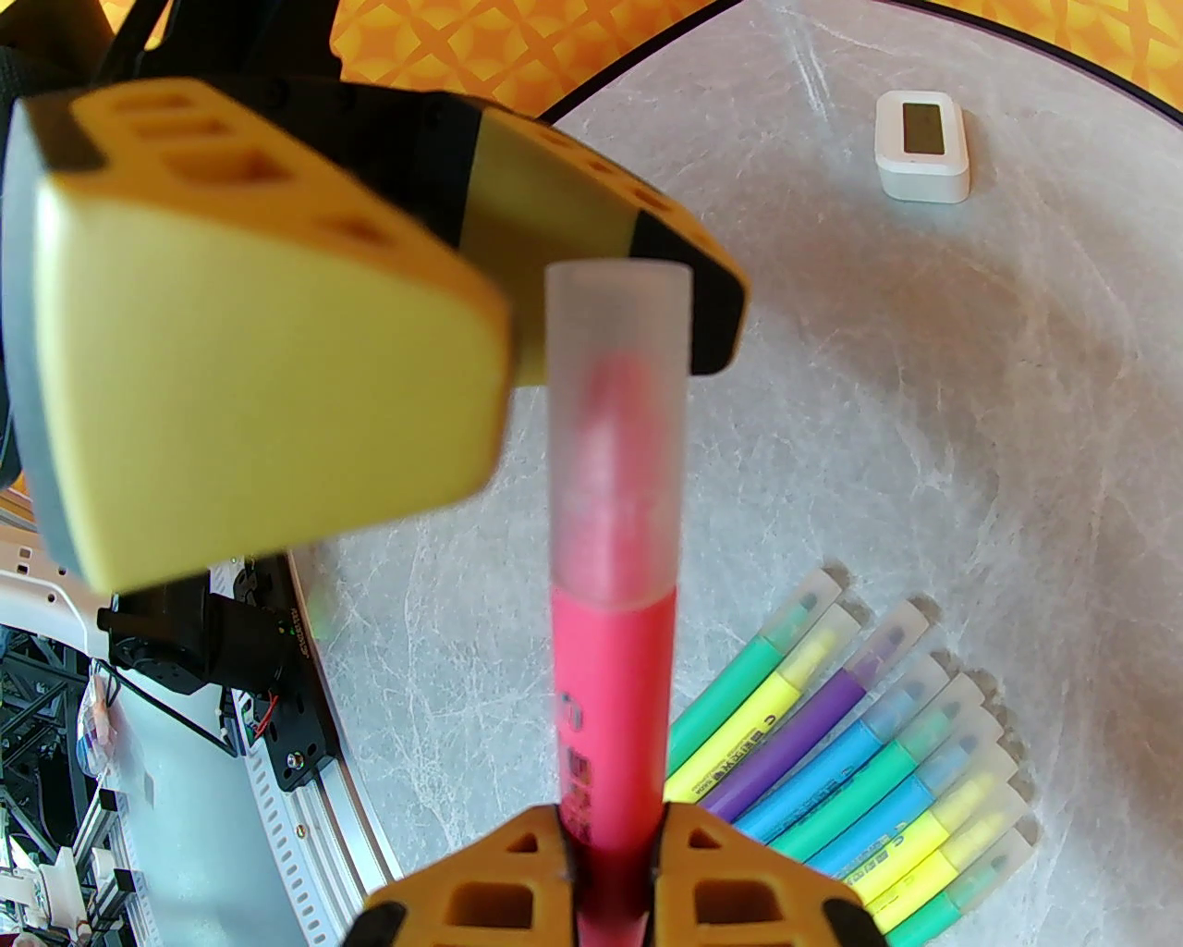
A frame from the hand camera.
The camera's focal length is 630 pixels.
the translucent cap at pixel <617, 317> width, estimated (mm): 13
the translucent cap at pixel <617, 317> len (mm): 35
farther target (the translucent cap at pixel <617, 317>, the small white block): small white block
